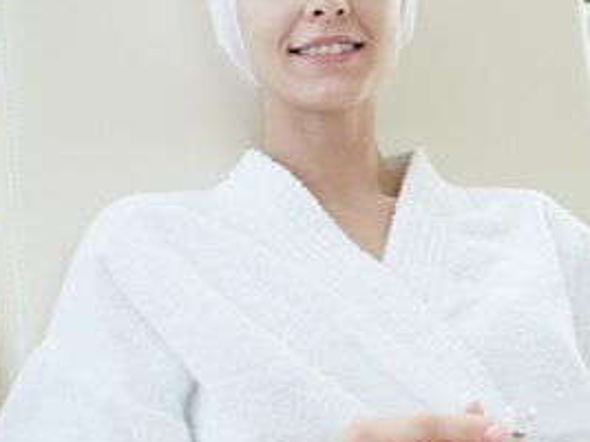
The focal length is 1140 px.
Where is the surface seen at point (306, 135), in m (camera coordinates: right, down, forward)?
(0.01, -0.09, 1.24)

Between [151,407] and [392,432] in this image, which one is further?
[151,407]

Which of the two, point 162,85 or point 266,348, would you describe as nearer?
point 266,348

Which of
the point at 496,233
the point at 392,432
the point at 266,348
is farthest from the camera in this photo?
the point at 496,233

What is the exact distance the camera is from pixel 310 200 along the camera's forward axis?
45.5 inches

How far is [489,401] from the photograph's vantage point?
1069 millimetres

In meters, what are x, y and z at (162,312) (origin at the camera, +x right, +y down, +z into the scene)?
(-0.12, 0.08, 1.05)

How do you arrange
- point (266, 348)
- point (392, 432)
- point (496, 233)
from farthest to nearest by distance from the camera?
1. point (496, 233)
2. point (266, 348)
3. point (392, 432)

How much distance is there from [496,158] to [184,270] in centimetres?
55

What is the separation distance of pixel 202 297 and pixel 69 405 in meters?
0.15

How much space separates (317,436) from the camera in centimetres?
101

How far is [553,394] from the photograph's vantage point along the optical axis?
110 cm

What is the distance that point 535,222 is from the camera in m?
1.22

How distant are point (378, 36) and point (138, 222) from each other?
1.02ft

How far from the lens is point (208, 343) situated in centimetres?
103

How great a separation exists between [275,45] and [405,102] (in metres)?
0.31

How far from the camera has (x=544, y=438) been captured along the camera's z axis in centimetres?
110

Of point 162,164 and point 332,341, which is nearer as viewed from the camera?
point 332,341

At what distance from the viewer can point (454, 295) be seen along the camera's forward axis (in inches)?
44.7

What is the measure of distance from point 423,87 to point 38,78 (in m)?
0.48

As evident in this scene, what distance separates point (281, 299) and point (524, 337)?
24 centimetres

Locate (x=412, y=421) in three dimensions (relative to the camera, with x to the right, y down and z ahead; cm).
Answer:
(9, 15, 85)

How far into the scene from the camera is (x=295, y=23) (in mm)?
1151
